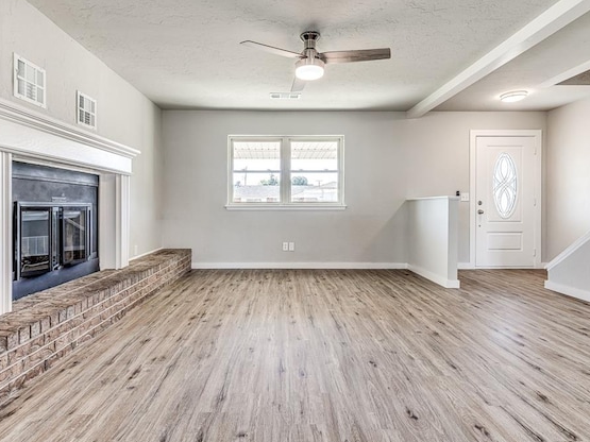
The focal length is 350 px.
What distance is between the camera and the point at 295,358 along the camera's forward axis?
2.29m

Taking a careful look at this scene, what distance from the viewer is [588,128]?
5107mm

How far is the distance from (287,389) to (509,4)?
308 centimetres

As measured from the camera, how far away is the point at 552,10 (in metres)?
2.69

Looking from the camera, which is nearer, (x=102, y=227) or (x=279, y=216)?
(x=102, y=227)

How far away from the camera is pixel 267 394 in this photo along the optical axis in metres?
1.84

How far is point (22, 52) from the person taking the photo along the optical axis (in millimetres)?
2489

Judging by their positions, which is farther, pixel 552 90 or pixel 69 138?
pixel 552 90

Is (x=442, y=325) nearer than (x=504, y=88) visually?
Yes

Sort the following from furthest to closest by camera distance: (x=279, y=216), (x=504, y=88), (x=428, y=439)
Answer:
1. (x=279, y=216)
2. (x=504, y=88)
3. (x=428, y=439)

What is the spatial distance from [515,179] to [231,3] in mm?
5175

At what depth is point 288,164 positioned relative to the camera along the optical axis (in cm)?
570

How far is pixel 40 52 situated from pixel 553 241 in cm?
693

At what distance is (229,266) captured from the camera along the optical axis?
563 centimetres

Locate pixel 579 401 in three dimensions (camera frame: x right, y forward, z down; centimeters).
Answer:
(142, 181, 90)

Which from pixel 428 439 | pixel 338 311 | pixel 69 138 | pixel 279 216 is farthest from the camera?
pixel 279 216

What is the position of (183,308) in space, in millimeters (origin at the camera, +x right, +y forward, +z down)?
(-1081, 3401, 848)

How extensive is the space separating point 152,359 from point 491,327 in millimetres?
2600

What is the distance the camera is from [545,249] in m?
5.78

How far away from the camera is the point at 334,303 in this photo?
3.64 meters

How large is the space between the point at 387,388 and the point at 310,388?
0.41m

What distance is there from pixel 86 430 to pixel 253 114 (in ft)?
15.9

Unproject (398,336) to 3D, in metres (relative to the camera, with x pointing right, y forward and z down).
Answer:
(0.78, 2.71, 0.87)
